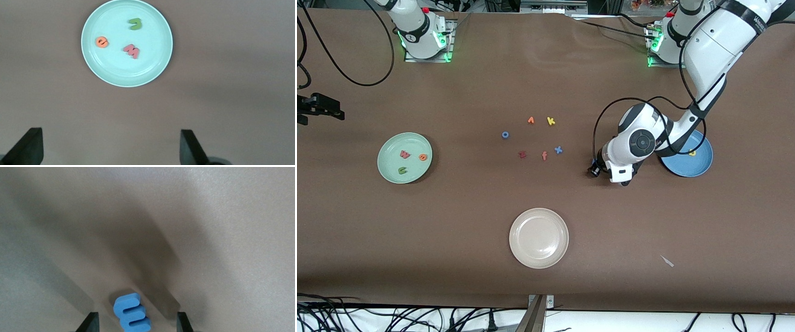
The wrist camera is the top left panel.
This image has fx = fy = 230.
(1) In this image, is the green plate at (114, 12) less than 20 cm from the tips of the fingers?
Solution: No.
